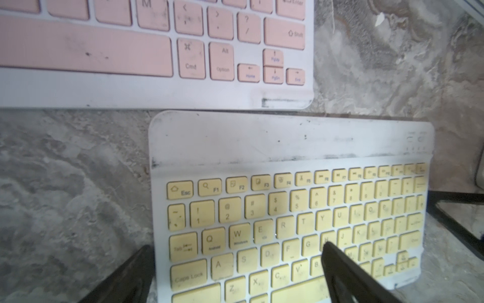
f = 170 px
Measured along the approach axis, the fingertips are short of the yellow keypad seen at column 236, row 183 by 19 millimetres.
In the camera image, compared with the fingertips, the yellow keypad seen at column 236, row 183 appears higher.
